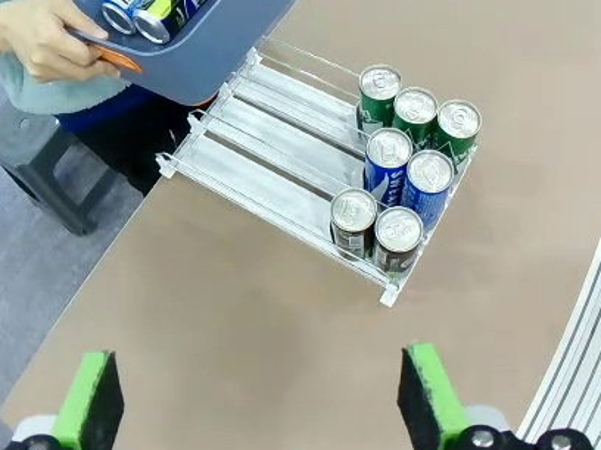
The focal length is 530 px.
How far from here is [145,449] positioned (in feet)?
2.026

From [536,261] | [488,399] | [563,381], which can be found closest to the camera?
[488,399]

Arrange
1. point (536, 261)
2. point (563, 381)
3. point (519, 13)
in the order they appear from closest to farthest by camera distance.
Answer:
point (536, 261) → point (563, 381) → point (519, 13)

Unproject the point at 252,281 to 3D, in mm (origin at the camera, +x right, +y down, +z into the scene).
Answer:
(-62, 74, 686)

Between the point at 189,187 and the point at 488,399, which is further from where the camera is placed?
the point at 189,187

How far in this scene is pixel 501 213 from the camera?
0.688 metres

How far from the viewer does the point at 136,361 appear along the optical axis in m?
0.660

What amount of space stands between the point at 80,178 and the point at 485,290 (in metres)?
1.557

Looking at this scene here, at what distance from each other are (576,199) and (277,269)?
1.419 ft

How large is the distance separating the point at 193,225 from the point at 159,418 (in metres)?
0.266

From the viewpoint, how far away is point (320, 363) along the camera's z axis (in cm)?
64.2

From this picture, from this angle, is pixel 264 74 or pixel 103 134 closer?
pixel 264 74

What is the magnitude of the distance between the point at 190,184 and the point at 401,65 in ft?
1.207

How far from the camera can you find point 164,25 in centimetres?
52.2

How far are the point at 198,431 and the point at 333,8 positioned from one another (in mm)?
683

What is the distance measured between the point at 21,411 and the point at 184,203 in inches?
15.17

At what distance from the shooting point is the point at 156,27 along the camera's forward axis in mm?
521

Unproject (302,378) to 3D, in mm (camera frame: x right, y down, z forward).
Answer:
(4, 191, 637)

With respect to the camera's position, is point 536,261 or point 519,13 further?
point 519,13

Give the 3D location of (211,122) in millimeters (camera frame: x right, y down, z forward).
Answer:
(-132, -152, 770)

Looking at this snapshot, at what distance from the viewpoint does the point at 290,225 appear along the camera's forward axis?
0.702 m

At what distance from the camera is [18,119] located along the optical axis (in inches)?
55.76

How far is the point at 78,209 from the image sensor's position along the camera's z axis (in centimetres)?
162.5
